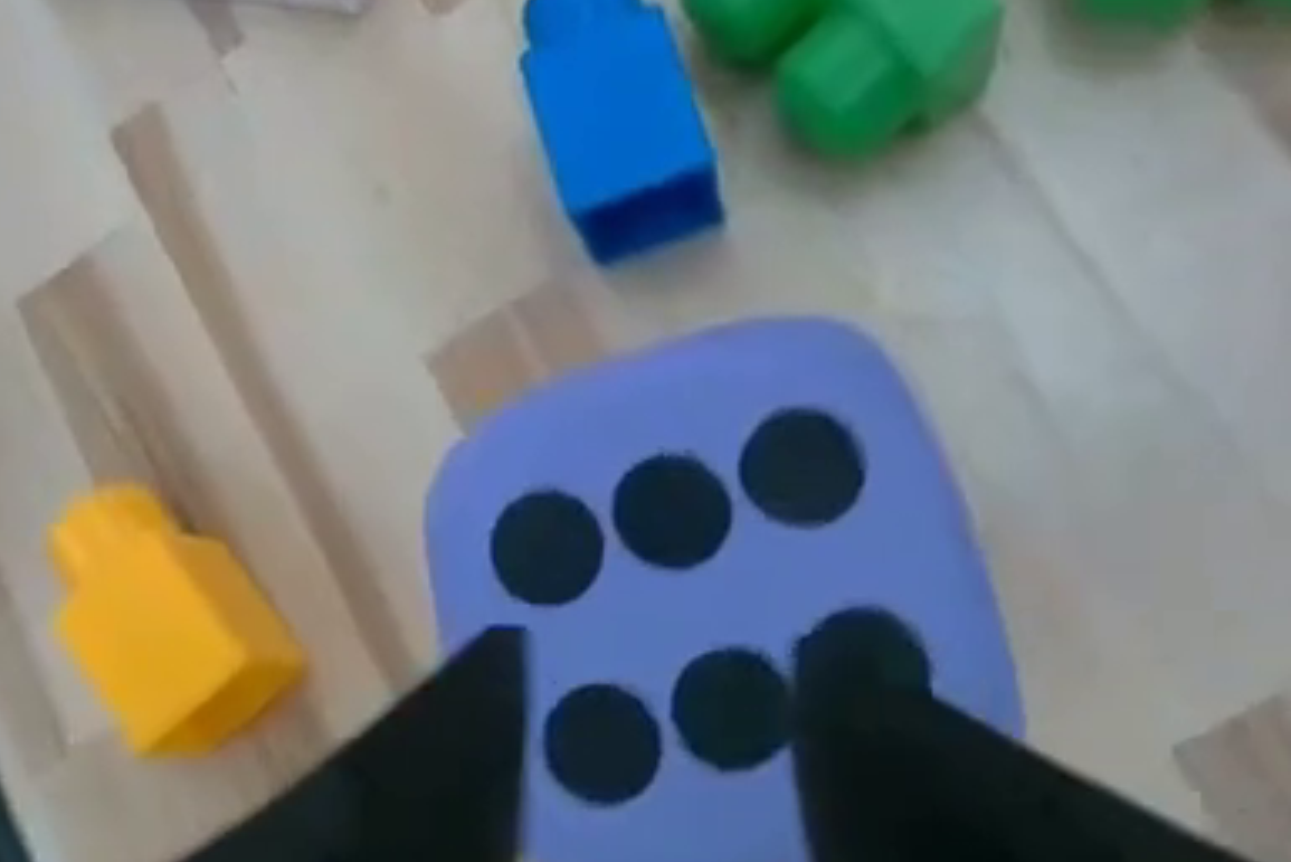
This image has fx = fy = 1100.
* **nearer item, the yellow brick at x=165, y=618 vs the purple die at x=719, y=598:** the purple die
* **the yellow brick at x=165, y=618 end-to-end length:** 6.3 cm
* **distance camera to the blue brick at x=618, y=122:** 21.9 cm
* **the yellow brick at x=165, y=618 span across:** 3.9 cm
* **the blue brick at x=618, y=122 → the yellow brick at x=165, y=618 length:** 13.6 cm
